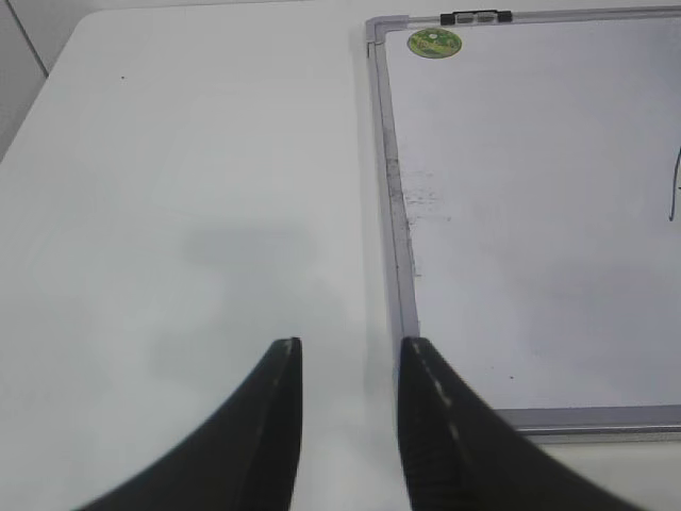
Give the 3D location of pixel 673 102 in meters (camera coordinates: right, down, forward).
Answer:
(0.297, -0.120, 0.472)

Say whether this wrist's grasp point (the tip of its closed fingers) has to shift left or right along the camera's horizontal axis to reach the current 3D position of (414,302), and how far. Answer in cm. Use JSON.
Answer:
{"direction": "right", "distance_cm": 4.8}

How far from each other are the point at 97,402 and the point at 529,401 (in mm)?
263

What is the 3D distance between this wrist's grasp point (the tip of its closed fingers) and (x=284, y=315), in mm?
244

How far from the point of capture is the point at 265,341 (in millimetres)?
348

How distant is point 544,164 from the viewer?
43.1cm

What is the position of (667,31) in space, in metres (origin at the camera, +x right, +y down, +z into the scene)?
(0.335, -0.211, 0.540)

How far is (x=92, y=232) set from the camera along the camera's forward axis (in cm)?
41.5

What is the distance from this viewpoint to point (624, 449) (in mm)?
298

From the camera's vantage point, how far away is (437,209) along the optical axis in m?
0.41

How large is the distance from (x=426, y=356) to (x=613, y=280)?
306 mm

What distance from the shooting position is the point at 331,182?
43.8cm

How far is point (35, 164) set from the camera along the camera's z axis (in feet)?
1.53

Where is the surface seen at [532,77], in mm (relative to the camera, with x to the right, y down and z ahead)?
(183, -153, 503)

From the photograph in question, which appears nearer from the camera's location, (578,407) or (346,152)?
(578,407)

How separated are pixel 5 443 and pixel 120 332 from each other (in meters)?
0.09

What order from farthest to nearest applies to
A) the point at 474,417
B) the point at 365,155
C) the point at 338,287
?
the point at 365,155 > the point at 338,287 > the point at 474,417

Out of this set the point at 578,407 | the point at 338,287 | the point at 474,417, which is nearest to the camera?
the point at 474,417

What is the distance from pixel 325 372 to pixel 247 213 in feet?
0.50

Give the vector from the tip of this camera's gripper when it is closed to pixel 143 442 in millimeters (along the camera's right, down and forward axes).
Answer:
(-119, 85, 191)

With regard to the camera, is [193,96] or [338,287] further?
[193,96]

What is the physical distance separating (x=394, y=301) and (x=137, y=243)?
20.3cm

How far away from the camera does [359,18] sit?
23.41 inches

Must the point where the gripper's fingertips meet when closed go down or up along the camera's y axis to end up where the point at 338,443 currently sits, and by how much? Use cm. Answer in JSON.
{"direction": "down", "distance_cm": 8.4}

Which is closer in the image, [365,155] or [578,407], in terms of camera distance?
[578,407]

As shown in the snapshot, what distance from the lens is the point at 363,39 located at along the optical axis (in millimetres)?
568

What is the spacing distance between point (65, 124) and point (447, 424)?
520mm
